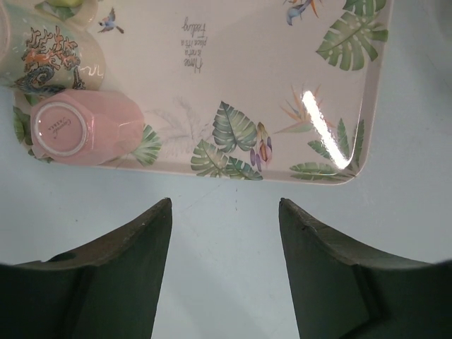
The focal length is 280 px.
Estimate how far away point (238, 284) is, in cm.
40.1
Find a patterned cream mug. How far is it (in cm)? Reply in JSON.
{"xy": [49, 54], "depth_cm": 24.6}
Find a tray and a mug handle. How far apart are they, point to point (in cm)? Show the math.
Tray: pixel (251, 91), depth ≈ 34.9 cm
Mug handle: pixel (83, 18), depth ≈ 32.4 cm
Offset in the image plane ≈ 21.7 cm
Depth offset = 34.9 - 32.4 = 2.5 cm
Distance = sqrt(offset in the image plane^2 + depth offset^2) = sqrt(21.7^2 + 2.5^2) = 21.8 cm
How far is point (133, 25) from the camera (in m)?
0.33
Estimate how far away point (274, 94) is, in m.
0.35
